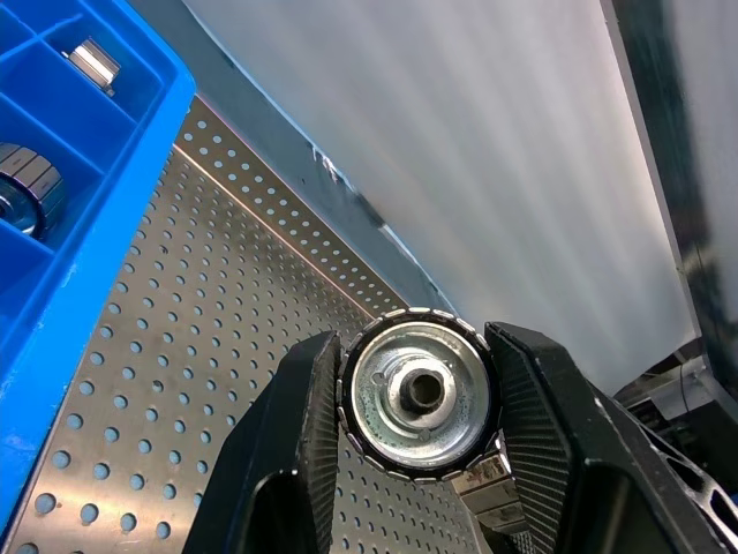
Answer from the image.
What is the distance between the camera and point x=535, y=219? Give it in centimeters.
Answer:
Around 80.8 centimeters
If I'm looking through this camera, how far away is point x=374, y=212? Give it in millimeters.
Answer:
Around 842 millimeters
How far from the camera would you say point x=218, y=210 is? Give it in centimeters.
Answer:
Around 40.2 centimeters
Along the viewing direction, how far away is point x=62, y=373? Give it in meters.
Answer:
Around 0.119 meters
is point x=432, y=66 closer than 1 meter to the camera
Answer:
Yes
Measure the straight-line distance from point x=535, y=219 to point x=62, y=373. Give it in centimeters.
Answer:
Around 79.6 centimeters
